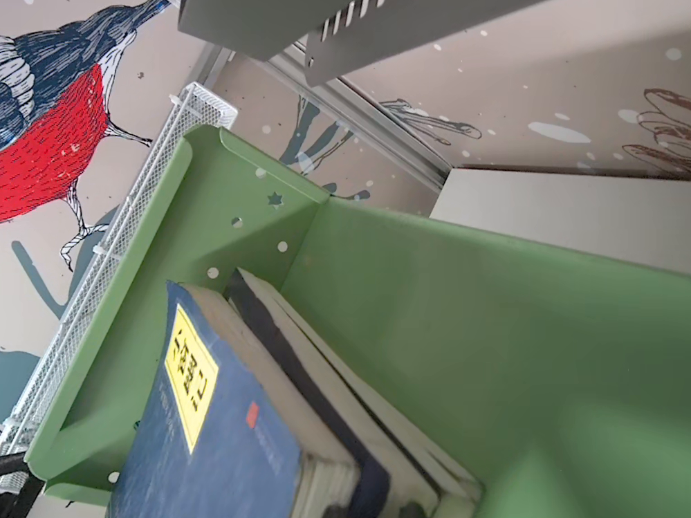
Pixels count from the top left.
For this photo, is pixel (201, 514) or pixel (535, 129) closer to the camera?
Pixel (201, 514)
Please tell me the depth of pixel (124, 475) as seen from the camera.
~25.2 cm
Can you tell how far pixel (97, 362) is from the camera?
~25.2 cm
camera to pixel (82, 345) distance pls
~24.6 cm
